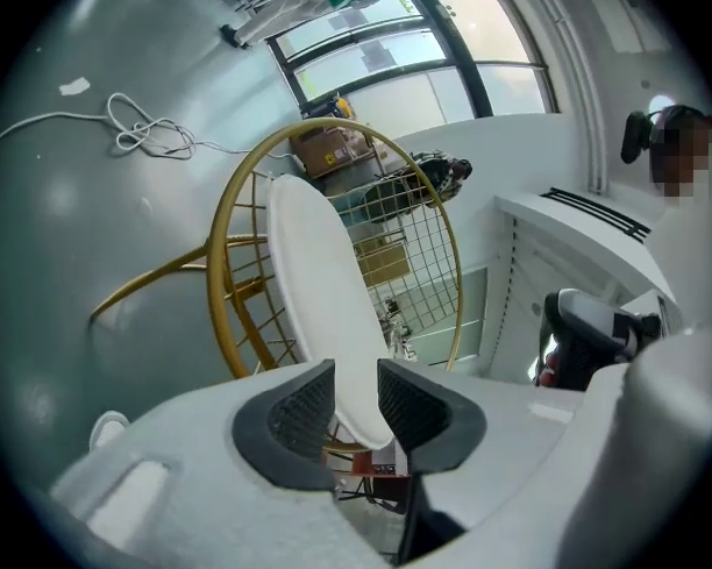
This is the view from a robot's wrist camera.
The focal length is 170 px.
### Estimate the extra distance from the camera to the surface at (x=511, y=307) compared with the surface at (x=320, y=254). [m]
It's 2.66 meters farther away.

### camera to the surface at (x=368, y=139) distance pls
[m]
Its depth is about 1.59 meters.

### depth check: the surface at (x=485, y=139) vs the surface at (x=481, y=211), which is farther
The surface at (x=481, y=211) is further.

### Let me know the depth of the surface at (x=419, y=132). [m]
Close to 1.69 meters.

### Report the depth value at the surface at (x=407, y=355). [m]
Maybe 4.46 meters.

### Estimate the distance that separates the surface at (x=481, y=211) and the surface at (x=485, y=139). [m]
Approximately 1.03 meters.

